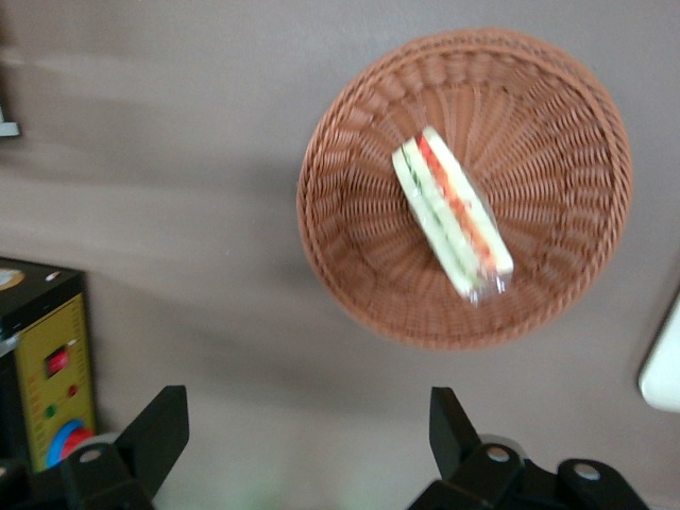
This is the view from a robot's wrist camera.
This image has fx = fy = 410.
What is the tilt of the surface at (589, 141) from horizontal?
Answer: 65 degrees
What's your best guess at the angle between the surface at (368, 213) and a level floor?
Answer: 6 degrees
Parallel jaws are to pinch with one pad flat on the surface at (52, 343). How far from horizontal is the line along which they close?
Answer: 0 degrees
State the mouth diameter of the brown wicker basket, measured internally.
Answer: 27.5 centimetres
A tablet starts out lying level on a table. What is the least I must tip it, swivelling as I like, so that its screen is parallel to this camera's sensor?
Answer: 20 degrees
